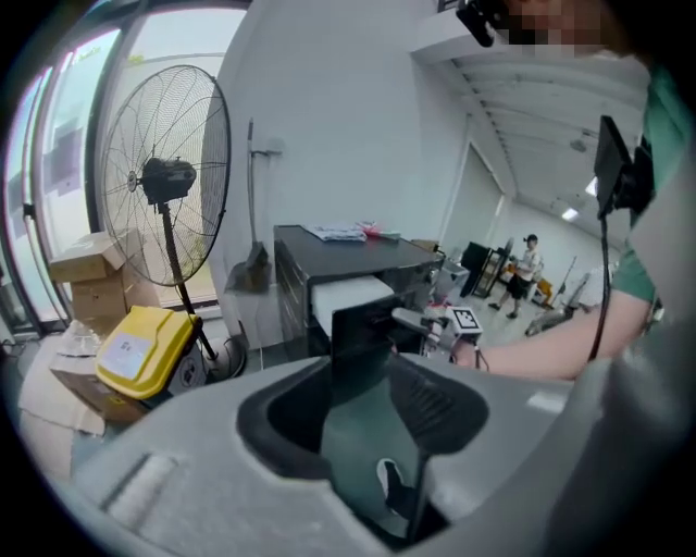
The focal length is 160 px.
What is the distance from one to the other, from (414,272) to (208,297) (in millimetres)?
1505

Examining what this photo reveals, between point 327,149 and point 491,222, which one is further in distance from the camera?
point 491,222

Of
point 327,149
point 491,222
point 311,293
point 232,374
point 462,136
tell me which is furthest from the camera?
point 491,222

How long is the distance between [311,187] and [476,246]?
120.37 inches

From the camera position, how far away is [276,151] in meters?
0.69

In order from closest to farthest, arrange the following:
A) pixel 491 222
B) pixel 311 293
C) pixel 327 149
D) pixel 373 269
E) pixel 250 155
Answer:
pixel 311 293, pixel 373 269, pixel 250 155, pixel 327 149, pixel 491 222

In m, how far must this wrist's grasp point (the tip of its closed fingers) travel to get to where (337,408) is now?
0.98

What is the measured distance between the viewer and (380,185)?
114.3 cm

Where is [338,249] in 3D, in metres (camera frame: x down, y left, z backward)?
(-0.077, 0.048, -0.503)

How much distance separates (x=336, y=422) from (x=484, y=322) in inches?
108.04

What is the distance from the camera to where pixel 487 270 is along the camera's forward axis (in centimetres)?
296.7

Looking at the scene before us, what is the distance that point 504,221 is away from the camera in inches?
143.08

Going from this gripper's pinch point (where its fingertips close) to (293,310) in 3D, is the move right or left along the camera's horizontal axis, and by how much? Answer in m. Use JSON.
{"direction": "left", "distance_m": 0.196}

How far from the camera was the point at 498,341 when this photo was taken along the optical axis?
74.30 inches

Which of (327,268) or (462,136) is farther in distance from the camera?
(462,136)

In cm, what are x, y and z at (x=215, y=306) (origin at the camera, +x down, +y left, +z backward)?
(26.2, 113.8, -110.0)

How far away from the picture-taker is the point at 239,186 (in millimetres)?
669

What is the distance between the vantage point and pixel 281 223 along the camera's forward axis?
2.978 feet

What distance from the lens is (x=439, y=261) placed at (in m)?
0.61

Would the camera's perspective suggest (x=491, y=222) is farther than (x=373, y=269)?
Yes

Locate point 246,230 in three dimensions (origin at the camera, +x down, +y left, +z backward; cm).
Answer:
(-24.2, 58.8, -78.2)

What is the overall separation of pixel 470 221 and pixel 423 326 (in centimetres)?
320.6

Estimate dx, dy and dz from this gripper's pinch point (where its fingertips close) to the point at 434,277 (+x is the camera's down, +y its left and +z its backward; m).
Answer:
(-0.039, -0.317, -0.518)

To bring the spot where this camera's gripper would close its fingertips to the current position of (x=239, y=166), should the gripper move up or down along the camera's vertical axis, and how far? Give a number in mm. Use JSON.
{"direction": "up", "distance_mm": 585}

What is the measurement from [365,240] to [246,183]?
67.4cm

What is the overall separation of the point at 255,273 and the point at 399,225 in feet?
4.11

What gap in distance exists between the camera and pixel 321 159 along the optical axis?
0.84m
